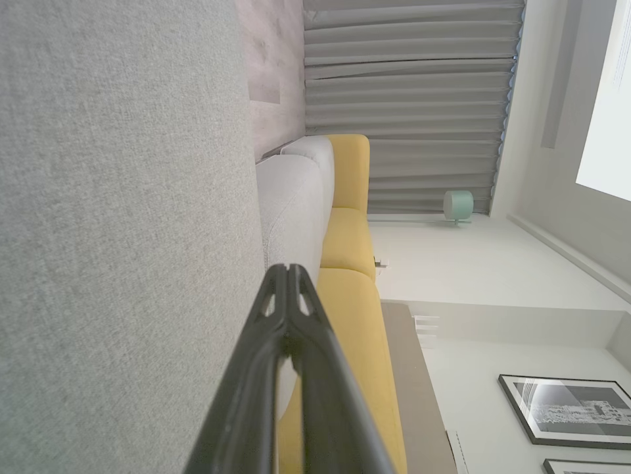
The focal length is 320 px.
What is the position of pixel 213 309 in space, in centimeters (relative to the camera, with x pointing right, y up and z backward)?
(-8.0, -5.7, -24.3)

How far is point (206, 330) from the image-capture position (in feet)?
0.758

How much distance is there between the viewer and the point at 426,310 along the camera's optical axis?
81.66 inches

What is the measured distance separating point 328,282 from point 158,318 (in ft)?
4.948

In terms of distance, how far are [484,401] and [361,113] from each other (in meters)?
2.859

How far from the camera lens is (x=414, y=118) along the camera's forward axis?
11.453 feet

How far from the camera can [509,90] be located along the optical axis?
10.945 feet

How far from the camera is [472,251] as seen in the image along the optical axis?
282.9 centimetres

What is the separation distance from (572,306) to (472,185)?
77.33 inches

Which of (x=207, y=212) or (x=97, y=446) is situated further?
(x=207, y=212)

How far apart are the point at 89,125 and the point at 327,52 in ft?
12.050

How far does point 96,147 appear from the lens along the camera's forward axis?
0.131 metres

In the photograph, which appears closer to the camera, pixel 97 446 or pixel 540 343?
pixel 97 446

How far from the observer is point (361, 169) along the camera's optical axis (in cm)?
287.2

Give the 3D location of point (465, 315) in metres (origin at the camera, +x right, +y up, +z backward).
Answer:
(0.931, -0.493, -2.068)

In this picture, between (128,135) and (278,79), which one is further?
(278,79)

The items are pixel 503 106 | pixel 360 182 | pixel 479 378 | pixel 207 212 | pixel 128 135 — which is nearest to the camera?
pixel 128 135

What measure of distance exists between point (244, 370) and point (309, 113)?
373.1cm

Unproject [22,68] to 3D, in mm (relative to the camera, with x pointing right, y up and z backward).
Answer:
(-100, 58, -99)

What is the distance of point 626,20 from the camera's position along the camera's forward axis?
2.388m

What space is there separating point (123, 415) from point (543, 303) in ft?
8.027

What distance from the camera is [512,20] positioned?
10.277 feet

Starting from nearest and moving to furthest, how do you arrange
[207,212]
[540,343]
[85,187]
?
1. [85,187]
2. [207,212]
3. [540,343]
